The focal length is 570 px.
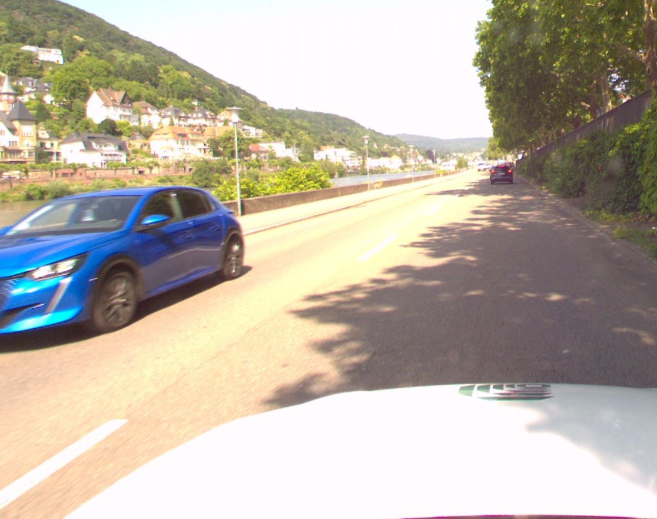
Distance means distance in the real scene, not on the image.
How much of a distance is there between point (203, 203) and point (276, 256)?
2360 mm

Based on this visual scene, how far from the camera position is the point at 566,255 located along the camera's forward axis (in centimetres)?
818

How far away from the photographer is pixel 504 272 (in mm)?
7257

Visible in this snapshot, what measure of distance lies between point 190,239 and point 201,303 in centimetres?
113

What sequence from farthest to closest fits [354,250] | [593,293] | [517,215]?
[517,215], [354,250], [593,293]

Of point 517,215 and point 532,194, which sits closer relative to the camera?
point 517,215

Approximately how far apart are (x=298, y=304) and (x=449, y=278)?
1950 millimetres

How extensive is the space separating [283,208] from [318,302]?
17.4 meters

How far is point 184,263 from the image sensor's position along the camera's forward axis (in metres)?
7.90

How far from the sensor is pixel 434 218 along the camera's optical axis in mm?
14565

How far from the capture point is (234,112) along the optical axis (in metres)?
22.3

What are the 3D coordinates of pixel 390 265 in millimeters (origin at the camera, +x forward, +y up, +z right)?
(8238, -96, 879)

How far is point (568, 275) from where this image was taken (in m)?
6.72

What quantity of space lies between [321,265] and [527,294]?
3500mm

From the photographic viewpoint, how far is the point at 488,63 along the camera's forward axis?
3554 centimetres

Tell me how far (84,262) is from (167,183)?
1.91m

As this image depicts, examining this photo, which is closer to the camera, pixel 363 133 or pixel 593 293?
pixel 593 293

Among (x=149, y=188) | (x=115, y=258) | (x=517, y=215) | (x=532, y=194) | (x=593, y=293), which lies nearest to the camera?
(x=593, y=293)

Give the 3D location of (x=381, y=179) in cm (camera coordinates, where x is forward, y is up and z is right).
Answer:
(4693, 629, 430)

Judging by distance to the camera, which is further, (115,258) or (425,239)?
(425,239)

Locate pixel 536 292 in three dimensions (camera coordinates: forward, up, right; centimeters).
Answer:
(606, -40, 224)

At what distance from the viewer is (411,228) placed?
42.0 ft

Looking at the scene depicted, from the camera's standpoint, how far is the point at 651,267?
672 cm
